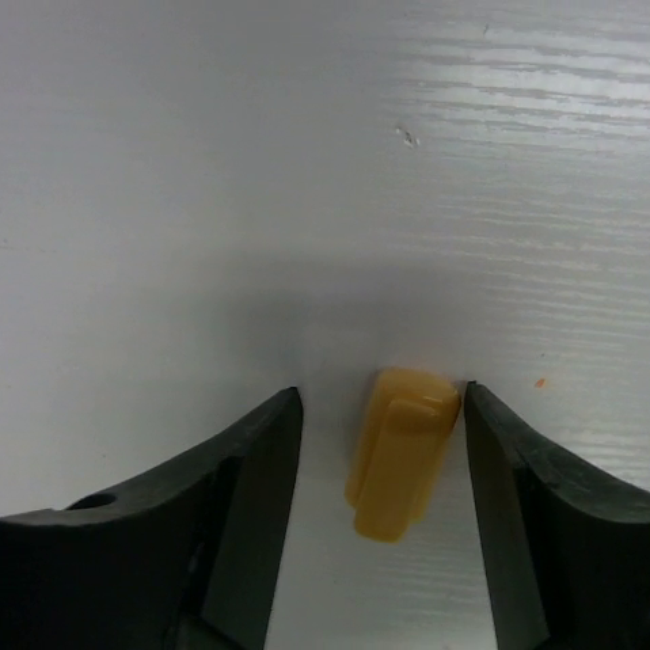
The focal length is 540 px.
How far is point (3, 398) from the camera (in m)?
0.161
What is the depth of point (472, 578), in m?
0.163
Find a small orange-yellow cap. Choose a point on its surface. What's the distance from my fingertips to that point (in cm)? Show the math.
Where the fingertips would meet: pixel (382, 399), depth ≈ 14.9 cm
Small orange-yellow cap: pixel (399, 455), depth ≈ 14.6 cm
Forward = object depth - fingertip depth = 14.6 - 14.9 = -0.3 cm
Right of the fingertips ≈ 0.5 cm
Down from the fingertips ≈ 1.5 cm
Distance = sqrt(forward^2 + right^2 + down^2) = sqrt((-0.3)^2 + 0.5^2 + 1.5^2) = 1.6 cm
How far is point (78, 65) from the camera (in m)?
0.140
